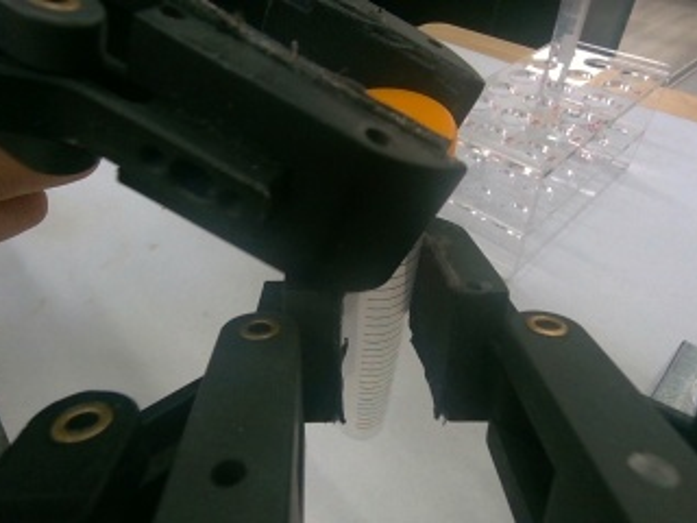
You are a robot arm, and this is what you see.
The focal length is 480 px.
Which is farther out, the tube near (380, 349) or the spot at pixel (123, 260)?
the spot at pixel (123, 260)
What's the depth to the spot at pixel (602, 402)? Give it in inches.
2.7 in
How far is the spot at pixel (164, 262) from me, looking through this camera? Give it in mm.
283 mm
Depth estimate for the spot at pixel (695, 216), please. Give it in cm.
30.1 cm
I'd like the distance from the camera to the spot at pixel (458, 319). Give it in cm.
9.0 cm
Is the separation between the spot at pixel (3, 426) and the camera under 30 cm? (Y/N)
Y
